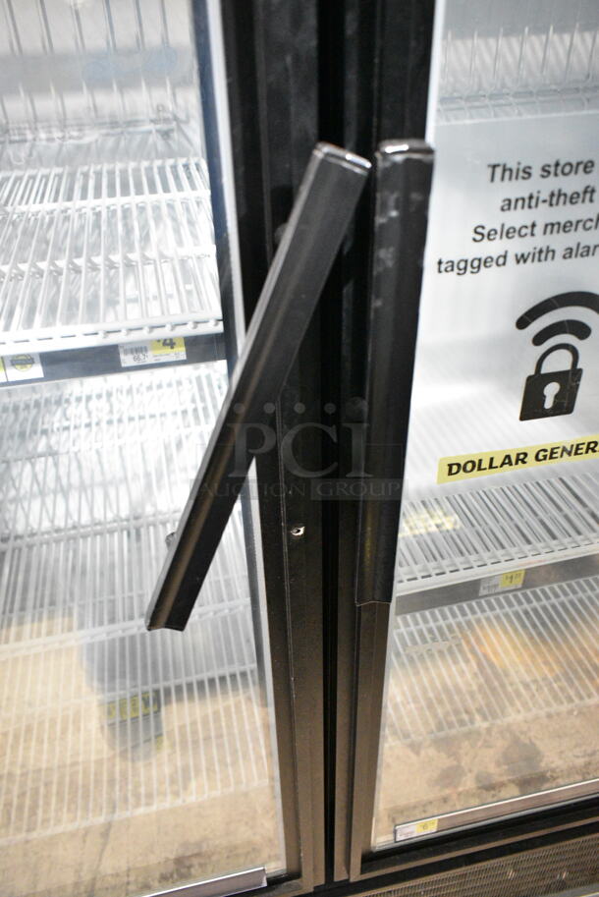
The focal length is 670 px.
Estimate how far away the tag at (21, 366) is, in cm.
55.0
